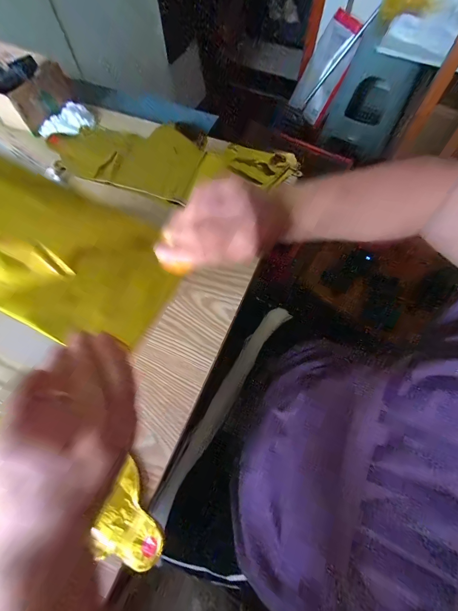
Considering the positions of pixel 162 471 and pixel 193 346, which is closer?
pixel 162 471

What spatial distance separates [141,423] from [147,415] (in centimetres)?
1.0

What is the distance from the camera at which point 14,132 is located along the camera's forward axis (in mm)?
516

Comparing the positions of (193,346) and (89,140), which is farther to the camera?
(89,140)

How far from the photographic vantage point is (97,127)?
0.510 metres

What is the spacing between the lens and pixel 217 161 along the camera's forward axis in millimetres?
489

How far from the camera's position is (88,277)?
0.249 m

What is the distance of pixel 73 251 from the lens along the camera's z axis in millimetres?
243

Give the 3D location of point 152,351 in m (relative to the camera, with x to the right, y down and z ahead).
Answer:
(-0.096, 0.058, 0.330)

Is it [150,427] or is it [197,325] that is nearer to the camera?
[150,427]

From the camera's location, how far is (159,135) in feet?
1.677

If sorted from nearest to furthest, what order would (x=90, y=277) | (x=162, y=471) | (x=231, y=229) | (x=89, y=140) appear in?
1. (x=231, y=229)
2. (x=90, y=277)
3. (x=162, y=471)
4. (x=89, y=140)

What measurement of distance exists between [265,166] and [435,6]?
0.298m

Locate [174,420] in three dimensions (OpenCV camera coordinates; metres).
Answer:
(-0.061, 0.130, 0.296)

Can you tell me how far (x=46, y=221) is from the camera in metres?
0.234

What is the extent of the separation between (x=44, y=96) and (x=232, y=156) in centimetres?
37.7

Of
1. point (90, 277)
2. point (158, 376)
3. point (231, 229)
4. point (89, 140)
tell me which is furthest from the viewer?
point (89, 140)

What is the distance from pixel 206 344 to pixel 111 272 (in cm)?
14.0

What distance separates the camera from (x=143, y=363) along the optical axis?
1.057 feet

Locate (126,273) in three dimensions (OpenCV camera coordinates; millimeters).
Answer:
(-105, -33, 267)

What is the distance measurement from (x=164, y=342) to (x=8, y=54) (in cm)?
69.5

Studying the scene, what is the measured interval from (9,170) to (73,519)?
0.275 metres

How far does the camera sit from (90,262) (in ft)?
0.822
